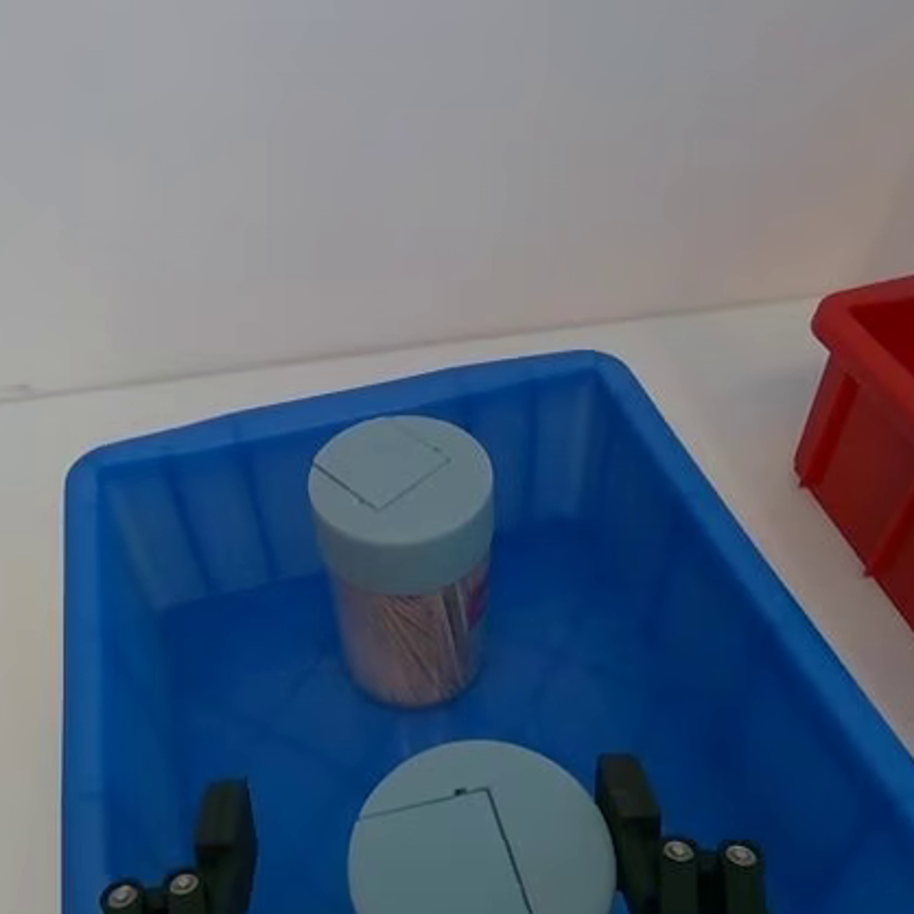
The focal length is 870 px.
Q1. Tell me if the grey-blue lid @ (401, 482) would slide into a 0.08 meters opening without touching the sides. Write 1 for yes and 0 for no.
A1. 1

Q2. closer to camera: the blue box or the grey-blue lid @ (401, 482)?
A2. grey-blue lid

